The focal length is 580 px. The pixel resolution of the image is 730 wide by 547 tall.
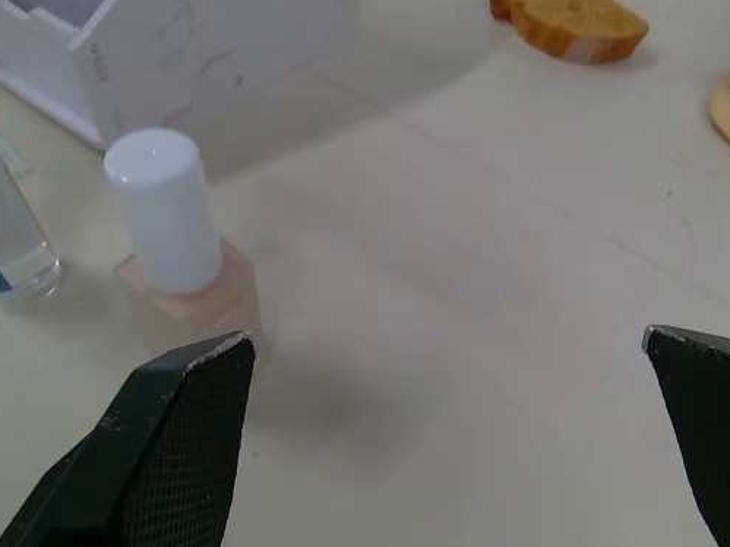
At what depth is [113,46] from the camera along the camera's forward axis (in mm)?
263

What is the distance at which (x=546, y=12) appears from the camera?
1.302 feet

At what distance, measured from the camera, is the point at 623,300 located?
0.263 m

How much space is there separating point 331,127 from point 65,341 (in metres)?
0.179

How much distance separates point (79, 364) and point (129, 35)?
147mm

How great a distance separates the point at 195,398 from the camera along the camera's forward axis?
0.075m

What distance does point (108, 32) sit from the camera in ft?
0.847

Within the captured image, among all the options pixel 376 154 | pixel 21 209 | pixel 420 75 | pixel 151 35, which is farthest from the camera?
pixel 420 75

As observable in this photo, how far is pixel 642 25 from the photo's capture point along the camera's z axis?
40.4 centimetres

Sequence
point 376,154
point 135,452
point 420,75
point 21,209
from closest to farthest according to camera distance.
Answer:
point 135,452
point 21,209
point 376,154
point 420,75

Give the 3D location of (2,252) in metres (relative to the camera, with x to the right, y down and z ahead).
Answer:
(-0.135, -0.008, 0.223)

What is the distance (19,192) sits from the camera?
0.226m

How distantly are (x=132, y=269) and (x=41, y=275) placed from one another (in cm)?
8.4

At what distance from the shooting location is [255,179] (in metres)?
0.303

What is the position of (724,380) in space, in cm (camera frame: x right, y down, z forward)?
(4.9, 1.5, 7.5)

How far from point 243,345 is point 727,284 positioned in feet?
0.873

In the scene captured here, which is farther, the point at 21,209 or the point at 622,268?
the point at 622,268

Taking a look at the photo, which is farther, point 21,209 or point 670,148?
point 670,148

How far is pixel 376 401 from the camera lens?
0.225 metres

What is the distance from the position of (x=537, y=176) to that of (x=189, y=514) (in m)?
0.287

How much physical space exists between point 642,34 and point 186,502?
0.444m

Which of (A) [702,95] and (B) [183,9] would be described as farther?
(A) [702,95]

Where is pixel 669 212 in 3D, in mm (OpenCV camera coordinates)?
(167, -34, 306)
